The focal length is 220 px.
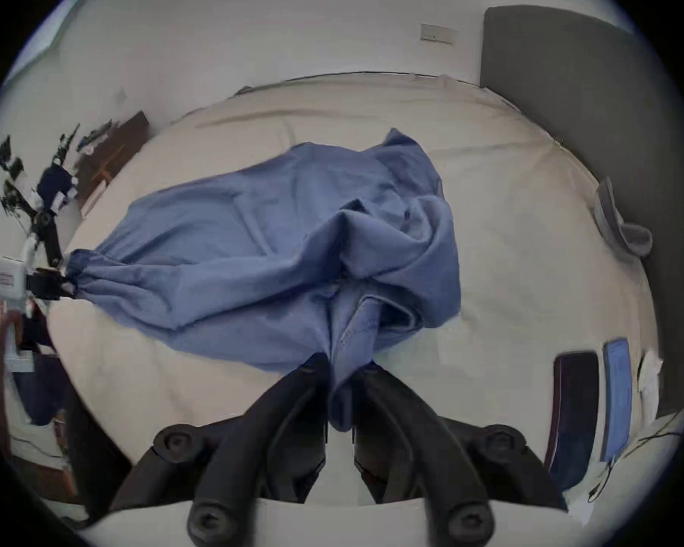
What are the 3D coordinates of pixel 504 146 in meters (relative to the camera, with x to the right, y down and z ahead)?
(0.339, -0.260, 0.309)

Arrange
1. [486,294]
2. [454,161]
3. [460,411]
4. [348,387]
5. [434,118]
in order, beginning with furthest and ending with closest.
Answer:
[434,118] → [454,161] → [486,294] → [460,411] → [348,387]

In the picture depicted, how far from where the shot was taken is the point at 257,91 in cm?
76.8

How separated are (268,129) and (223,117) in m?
0.377

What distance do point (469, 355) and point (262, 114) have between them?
0.716 metres

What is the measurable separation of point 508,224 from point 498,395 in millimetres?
200

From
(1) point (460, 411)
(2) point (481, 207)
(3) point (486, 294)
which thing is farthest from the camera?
(2) point (481, 207)

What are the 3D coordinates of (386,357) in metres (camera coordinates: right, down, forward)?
(0.036, 0.068, 0.164)

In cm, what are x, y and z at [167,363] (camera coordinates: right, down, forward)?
(-19.2, 10.1, 17.3)

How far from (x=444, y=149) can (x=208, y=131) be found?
712 millimetres

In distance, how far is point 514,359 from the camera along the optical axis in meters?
0.145

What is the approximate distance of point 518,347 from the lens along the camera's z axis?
149 millimetres

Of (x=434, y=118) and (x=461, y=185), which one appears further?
(x=434, y=118)

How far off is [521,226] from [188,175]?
621 millimetres

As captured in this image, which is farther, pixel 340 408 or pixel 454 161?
pixel 454 161

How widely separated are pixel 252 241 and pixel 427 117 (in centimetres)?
45.3

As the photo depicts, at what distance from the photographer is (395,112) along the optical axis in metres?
0.395

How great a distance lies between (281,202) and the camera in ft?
0.853

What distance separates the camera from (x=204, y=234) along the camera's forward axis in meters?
0.247

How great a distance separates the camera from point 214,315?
18.4cm

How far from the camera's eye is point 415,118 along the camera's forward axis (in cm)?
37.2

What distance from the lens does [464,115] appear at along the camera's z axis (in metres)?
0.386
